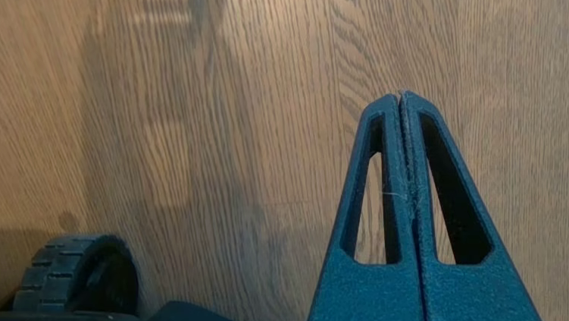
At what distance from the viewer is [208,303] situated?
63.0 centimetres

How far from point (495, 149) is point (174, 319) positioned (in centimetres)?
40.0

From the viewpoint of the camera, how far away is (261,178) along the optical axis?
1.842 feet

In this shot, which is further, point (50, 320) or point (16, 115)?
point (16, 115)

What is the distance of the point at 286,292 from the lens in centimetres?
60.3

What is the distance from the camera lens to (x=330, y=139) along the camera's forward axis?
529 millimetres

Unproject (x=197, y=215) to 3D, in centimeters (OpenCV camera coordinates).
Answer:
(-9.8, 6.4, 59.3)

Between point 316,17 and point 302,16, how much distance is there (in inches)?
0.55

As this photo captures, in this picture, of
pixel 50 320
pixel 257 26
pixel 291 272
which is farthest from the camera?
pixel 291 272

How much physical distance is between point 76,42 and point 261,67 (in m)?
0.198

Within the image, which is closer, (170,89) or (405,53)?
(405,53)

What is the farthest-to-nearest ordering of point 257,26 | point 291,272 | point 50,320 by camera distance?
point 291,272
point 257,26
point 50,320

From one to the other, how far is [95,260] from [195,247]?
108 mm

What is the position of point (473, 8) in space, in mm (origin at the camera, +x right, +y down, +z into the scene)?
(187, -150, 453)

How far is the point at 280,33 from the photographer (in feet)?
1.649

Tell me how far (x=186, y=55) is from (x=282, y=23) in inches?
4.31

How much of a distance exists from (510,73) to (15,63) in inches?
20.78

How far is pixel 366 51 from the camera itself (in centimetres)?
49.0

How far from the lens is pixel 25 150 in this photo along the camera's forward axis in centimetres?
60.7

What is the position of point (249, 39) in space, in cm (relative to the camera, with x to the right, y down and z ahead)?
(-3.5, -12.6, 51.1)

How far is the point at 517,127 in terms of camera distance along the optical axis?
1.575ft

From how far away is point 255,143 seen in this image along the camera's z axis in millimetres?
549

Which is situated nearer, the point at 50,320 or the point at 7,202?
the point at 50,320
